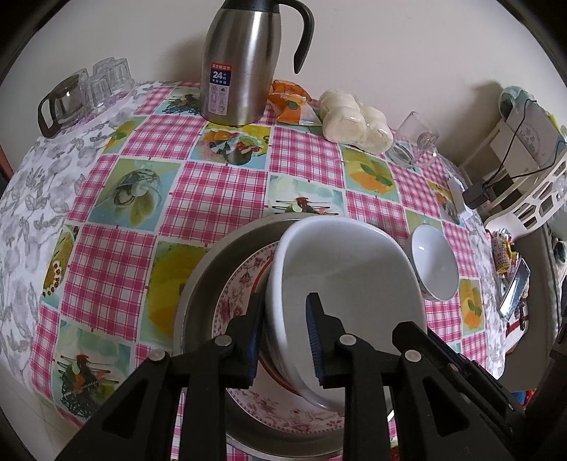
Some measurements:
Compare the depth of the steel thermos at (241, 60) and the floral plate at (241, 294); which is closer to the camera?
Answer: The floral plate.
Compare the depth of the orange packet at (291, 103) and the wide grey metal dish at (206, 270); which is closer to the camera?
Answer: The wide grey metal dish.
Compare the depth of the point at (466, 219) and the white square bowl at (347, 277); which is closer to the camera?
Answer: The white square bowl at (347, 277).
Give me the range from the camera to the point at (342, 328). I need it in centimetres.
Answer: 8.7 centimetres.
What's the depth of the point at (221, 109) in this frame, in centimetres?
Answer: 30.2 centimetres.
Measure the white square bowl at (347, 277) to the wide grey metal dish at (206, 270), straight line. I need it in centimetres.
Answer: 11.1 centimetres.
